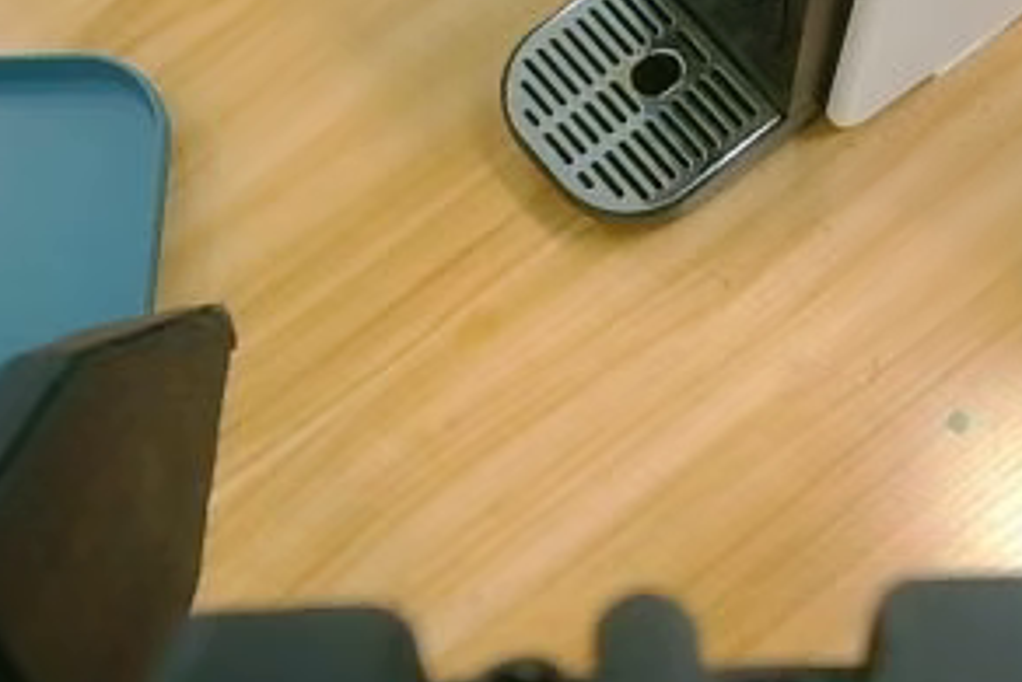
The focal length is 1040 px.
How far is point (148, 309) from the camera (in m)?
0.371
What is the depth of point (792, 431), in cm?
35.6
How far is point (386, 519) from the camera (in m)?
0.355
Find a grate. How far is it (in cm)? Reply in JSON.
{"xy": [624, 96], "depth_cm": 36.0}
